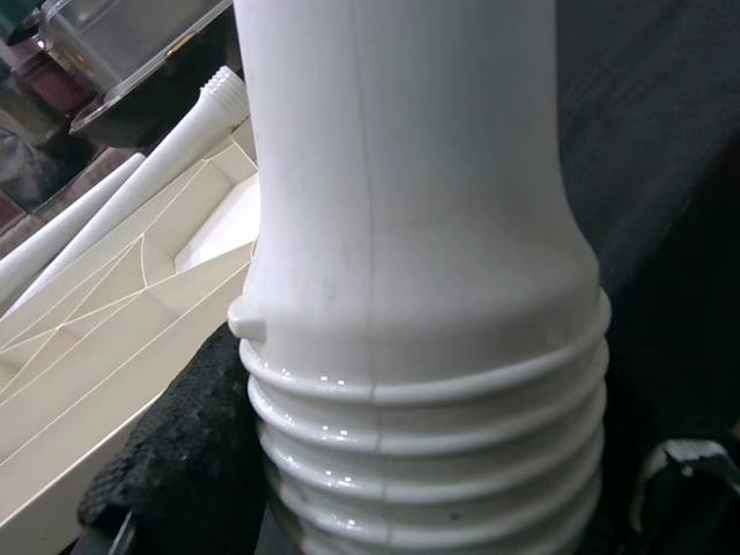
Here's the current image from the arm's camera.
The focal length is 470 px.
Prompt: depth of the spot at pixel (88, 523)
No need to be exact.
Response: 5 cm

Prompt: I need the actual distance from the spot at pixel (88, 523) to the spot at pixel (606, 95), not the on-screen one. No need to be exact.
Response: 26 cm

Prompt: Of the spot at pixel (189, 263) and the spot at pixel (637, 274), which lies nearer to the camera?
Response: the spot at pixel (637, 274)

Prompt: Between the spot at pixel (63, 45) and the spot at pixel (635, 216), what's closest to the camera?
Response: the spot at pixel (635, 216)

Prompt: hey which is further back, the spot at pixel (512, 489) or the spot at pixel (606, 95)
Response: the spot at pixel (606, 95)

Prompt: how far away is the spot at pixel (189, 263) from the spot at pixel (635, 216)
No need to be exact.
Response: 31 cm

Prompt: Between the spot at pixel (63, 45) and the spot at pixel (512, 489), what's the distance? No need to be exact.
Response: 89 cm

